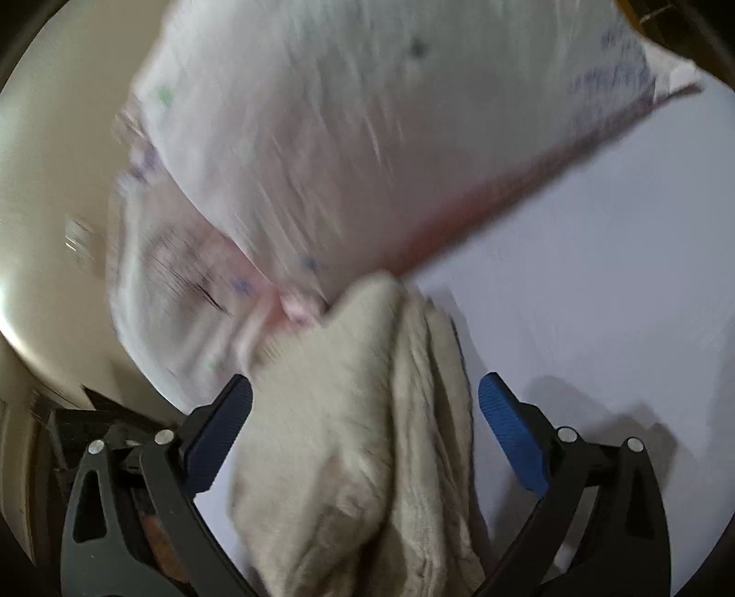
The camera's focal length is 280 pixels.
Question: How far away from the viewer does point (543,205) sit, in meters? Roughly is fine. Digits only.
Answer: 0.15

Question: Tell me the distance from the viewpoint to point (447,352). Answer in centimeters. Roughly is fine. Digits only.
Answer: 16

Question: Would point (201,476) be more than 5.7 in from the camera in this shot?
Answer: Nope.

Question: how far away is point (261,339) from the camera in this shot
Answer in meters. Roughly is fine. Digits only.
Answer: 0.30

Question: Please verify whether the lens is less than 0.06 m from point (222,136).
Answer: Nope.

